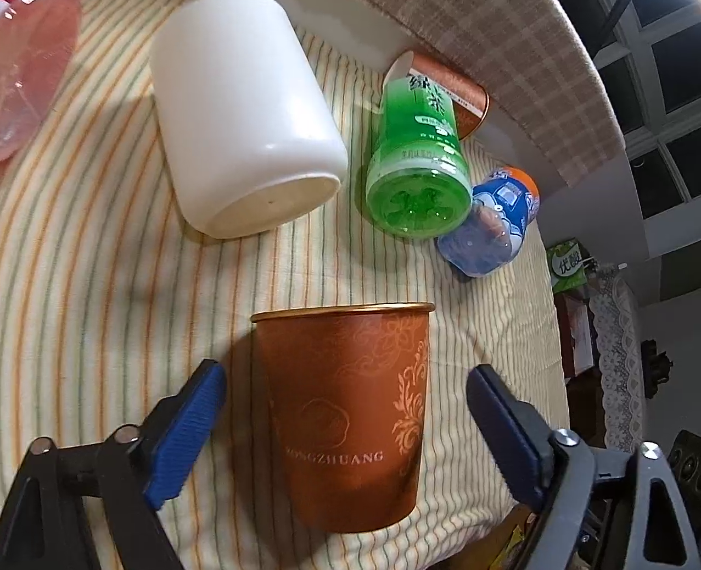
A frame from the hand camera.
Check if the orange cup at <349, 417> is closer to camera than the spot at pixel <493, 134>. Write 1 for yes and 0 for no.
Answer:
1
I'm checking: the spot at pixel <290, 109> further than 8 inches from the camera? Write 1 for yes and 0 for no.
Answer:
0
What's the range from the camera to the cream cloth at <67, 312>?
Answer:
3.8 inches
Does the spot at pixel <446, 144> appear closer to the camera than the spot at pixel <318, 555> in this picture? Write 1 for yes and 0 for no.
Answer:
0
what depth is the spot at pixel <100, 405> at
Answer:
3.8 inches
